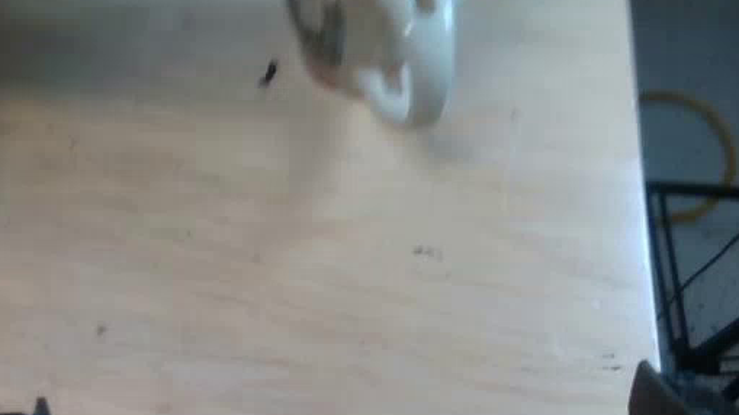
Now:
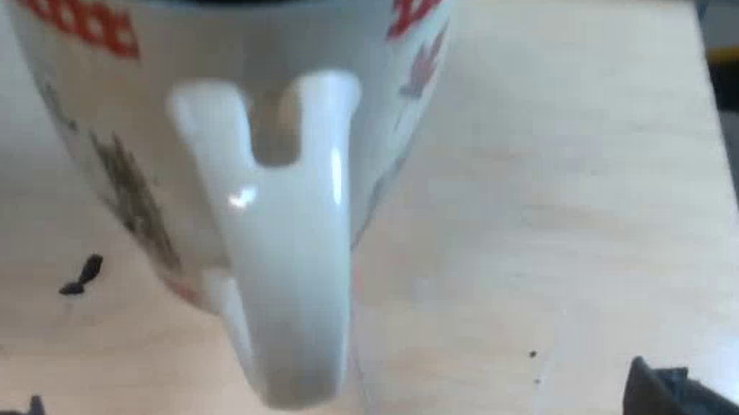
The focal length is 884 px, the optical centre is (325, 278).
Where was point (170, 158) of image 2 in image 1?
[364, 8]
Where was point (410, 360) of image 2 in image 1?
[449, 116]
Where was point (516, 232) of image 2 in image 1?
[505, 43]
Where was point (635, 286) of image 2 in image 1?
[571, 74]
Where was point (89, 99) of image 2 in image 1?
out of view
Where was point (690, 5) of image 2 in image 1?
out of view
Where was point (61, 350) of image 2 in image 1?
[261, 113]
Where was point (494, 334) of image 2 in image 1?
[494, 101]
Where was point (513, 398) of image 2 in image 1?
[505, 135]
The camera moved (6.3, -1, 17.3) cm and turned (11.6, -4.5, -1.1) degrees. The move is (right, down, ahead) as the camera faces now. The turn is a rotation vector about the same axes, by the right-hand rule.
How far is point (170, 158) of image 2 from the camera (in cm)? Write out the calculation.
In image 1: (364, 8)
Lens distortion: small
With the camera's turn undone = (364, 8) rotated by (-11.6, 4.5, 1.1) degrees = (435, 195)
Disparity in x = 435 − 170 = 265 px
Pixels from centre = 435 − 325 = 110 px
Depth = (focal length × move right − pixels from centre × move ahead) ÷ disparity = (884 × 6.3 − 110 × 17.3) ÷ 265 = (5569.2 − 1903) ÷ 265 = 3666.2 ÷ 265 = 13.8 cm
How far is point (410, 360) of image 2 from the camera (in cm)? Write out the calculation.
In image 1: (449, 116)
Lens distortion: small
With the camera's turn undone = (449, 116) rotated by (-11.6, 4.5, 1.1) degrees = (520, 299)
Disparity in x = 520 − 410 = 110 px
Pixels from centre = 520 − 325 = 195 px
Depth = (focal length × move right − pixels from centre × move ahead) ÷ disparity = (884 × 6.3 − 195 × 17.3) ÷ 110 = (5569.2 − 3373.5) ÷ 110 = 2195.7 ÷ 110 = 20.0 cm
